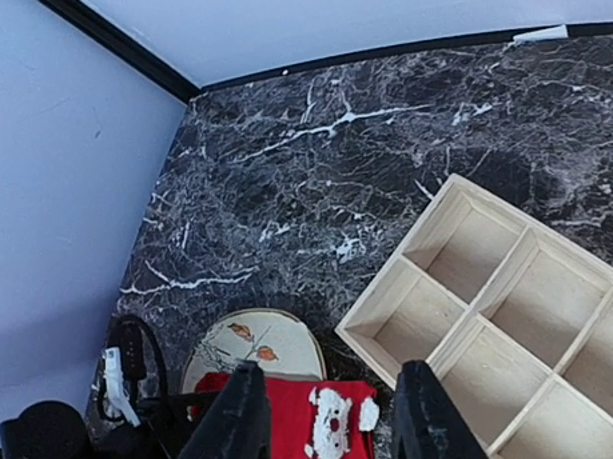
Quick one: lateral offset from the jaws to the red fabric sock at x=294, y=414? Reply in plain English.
3.2 cm left to line up with the red fabric sock at x=294, y=414.
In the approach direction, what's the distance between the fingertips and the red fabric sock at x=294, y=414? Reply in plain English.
16.8 cm ahead.
